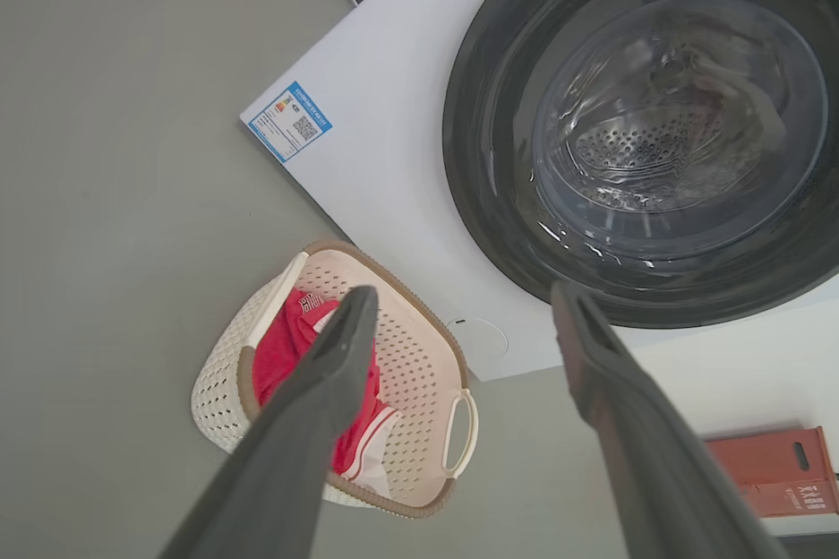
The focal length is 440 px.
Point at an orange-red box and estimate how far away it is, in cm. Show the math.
Location: (771, 469)
Edges: (768, 431), (780, 516)
Apparent span = sqrt((780 - 768)**2 + (516 - 431)**2) = 86 px
Actual span ~ 28.9 cm
Distance = focal length * actual span / apparent span = 440 * 28.9 / 86 = 147.9 cm
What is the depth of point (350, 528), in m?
0.517
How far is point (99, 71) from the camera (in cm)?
47.7
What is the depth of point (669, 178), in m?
0.536
